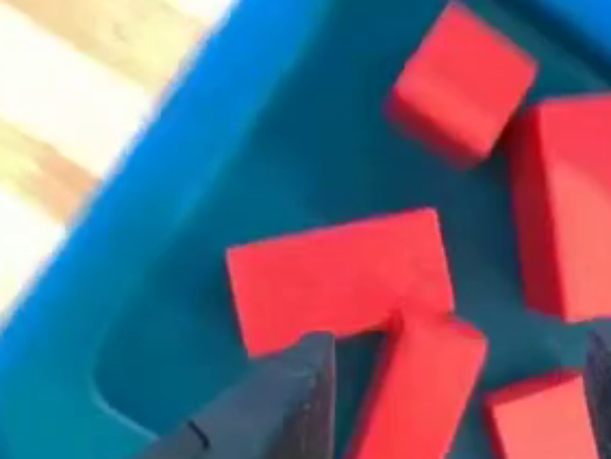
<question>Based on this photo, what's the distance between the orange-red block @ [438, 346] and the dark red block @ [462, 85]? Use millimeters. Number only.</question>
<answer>72</answer>
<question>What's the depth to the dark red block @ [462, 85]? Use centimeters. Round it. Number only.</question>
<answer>19</answer>
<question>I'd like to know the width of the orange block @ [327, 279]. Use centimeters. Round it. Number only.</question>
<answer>3</answer>
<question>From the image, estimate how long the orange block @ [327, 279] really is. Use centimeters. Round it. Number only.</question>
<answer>6</answer>
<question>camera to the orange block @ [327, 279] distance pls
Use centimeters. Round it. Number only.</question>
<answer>20</answer>
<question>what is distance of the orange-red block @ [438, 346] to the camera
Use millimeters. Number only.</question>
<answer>195</answer>
